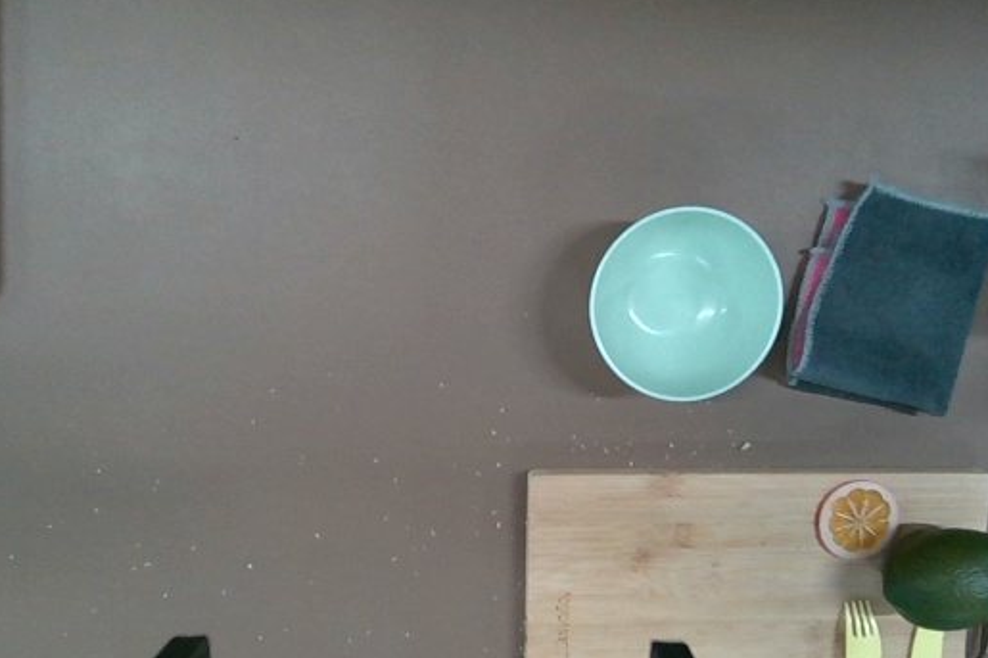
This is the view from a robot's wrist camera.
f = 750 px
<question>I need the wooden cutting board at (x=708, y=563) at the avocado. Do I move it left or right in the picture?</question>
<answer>Right.</answer>
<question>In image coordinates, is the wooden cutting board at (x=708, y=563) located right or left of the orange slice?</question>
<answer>Left.</answer>
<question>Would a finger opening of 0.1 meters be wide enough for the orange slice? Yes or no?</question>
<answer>Yes.</answer>
